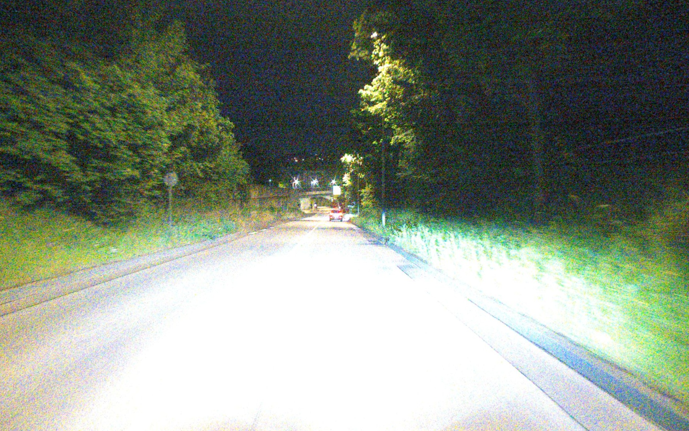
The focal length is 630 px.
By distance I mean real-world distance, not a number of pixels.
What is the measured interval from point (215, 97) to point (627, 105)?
2097 centimetres

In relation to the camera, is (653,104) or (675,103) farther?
(653,104)

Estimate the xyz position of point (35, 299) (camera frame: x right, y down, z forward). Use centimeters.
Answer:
(-512, 133, 1058)

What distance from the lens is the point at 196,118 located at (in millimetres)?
23252

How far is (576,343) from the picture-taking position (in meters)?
6.56

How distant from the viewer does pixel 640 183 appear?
492 inches

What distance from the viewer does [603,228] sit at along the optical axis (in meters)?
11.5

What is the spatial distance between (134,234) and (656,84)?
16715mm

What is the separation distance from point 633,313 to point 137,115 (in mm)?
14804

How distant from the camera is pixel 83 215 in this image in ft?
66.7

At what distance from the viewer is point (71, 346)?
712 cm

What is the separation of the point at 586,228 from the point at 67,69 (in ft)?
45.3

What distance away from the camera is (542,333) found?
7318 mm

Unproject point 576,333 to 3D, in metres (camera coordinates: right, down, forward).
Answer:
(2.48, 1.20, 6.80)

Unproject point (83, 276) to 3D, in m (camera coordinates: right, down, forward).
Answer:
(-5.38, 1.19, 13.12)

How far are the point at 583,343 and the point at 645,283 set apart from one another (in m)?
1.62

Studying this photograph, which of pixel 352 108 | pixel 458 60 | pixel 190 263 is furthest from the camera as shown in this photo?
pixel 352 108

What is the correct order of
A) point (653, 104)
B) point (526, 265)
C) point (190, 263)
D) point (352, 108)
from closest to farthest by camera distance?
point (526, 265) → point (190, 263) → point (653, 104) → point (352, 108)

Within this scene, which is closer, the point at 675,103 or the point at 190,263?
the point at 190,263

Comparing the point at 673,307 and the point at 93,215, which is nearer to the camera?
the point at 673,307

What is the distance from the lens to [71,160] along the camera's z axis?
51.3ft

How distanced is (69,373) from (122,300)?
4709 mm

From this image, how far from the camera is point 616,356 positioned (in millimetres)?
5784
